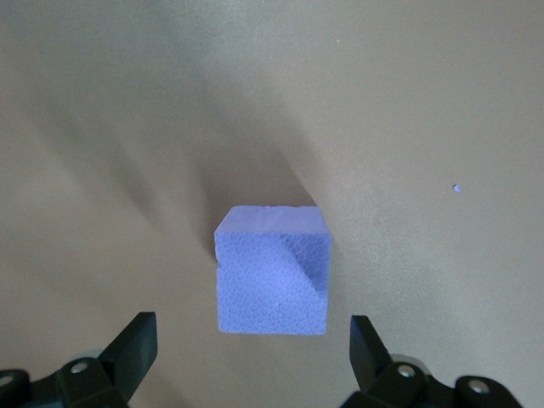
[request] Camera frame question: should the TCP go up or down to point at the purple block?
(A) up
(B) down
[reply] (A) up
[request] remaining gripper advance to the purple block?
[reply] 0.8cm
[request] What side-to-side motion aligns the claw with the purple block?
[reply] right by 1.0cm
